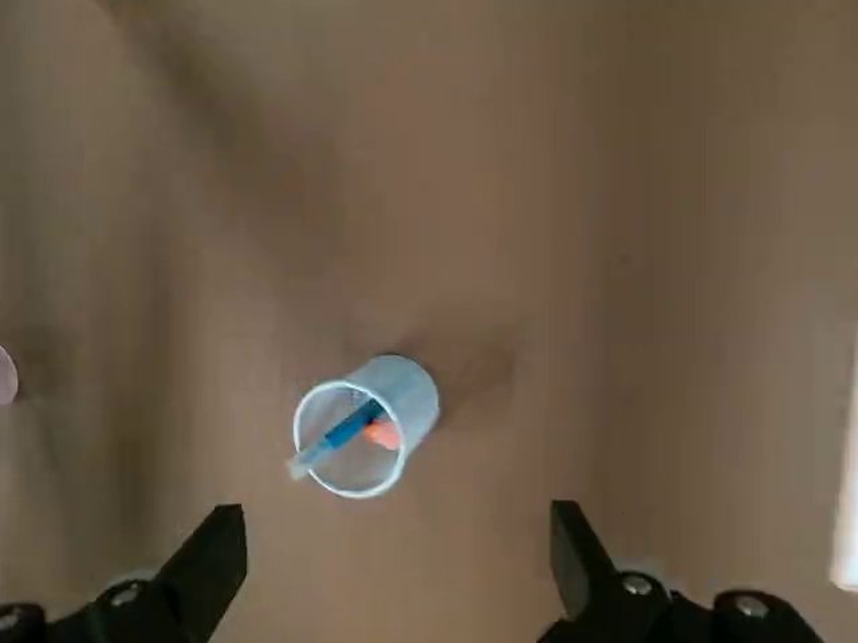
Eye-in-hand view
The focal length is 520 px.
The left/right displacement of the blue pen at (338, 434) relative to the tool tip is 0.06 m to the left.
The forward distance from the fingertips along the approach axis to the blue pen at (338, 434) is 0.23 m.
